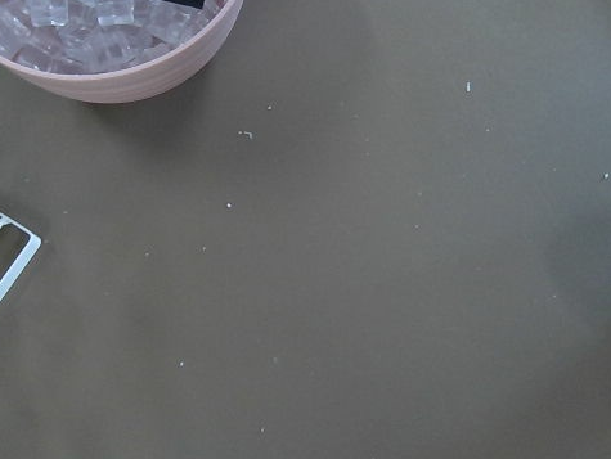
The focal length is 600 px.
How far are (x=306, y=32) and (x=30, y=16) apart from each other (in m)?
0.20

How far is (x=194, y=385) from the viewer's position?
0.38 metres

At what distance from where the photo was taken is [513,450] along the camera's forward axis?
1.244 feet

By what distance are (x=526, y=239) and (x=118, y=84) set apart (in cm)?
28.4

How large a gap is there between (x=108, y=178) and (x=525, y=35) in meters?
0.33

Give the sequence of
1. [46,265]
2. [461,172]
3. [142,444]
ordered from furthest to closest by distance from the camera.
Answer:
[461,172] → [46,265] → [142,444]

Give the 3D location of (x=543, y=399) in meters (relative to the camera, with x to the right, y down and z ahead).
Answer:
(0.149, 0.107, 0.388)

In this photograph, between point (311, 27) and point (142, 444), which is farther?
point (311, 27)

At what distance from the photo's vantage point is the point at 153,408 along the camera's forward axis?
37.6 cm

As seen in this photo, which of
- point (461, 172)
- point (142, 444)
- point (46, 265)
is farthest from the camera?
point (461, 172)

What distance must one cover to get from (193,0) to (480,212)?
23.9cm

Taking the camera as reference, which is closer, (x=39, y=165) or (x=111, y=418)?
(x=111, y=418)

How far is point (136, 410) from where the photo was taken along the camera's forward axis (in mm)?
375

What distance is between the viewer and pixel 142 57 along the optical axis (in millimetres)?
388

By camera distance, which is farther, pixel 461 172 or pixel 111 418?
pixel 461 172

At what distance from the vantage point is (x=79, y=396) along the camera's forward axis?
1.233ft

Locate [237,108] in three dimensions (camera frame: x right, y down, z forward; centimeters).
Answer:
(-5.0, -8.8, 43.4)

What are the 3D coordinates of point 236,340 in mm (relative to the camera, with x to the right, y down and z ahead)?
(-45, 72, 389)

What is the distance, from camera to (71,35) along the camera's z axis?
1.275ft

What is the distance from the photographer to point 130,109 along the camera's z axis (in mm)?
430

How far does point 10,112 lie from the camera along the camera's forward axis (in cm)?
42.5

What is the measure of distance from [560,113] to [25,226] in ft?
1.27

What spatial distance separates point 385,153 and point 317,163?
4.9 centimetres
